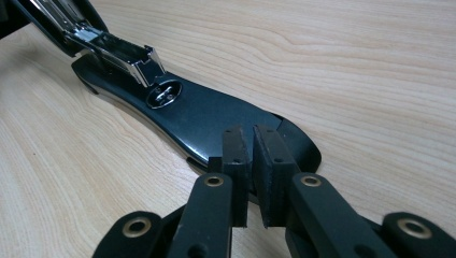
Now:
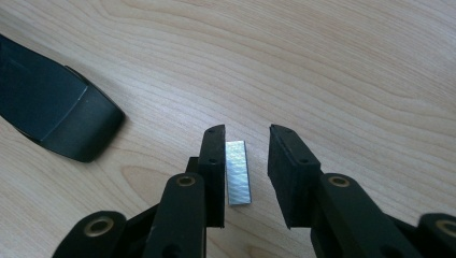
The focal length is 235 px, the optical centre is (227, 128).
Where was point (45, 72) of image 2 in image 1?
[226, 105]
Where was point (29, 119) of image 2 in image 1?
[213, 150]
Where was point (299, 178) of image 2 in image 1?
on the gripper
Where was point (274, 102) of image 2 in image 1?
out of view
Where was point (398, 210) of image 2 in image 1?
out of view
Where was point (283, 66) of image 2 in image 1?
out of view
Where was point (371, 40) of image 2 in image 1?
out of view
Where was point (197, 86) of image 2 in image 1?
[406, 124]
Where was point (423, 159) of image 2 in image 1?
out of view
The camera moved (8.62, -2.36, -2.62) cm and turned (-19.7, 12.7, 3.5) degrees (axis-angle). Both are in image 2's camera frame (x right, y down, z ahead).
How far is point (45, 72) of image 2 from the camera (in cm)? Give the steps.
Same point in image 1: (226, 105)
Lens distortion: small
Corrected for the turn = (226, 105) rotated by (19.7, -12.7, -3.5) degrees = (165, 17)
Parallax in x = 165 - 45 = 120 px
Pixels from centre = 165 - 227 = -62 px
Depth = (focal length × move right - pixels from centre × move ahead) / parallax = (235 × 8.62 - (-62) × (-2.62)) / 120 = (2025.7 - 162.44) / 120 = 1863.26 / 120 = 15.5 cm
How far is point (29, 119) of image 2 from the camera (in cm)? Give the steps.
Same point in image 1: (213, 150)
Lens distortion: small
Corrected for the turn = (213, 150) rotated by (19.7, -12.7, -3.5) degrees = (156, 69)
Parallax in x = 156 - 29 = 127 px
Pixels from centre = 156 - 227 = -71 px
Depth = (focal length × move right - pixels from centre × move ahead) / parallax = (235 × 8.62 - (-71) × (-2.62)) / 127 = (2025.7 - 186.02) / 127 = 1839.68 / 127 = 14.5 cm
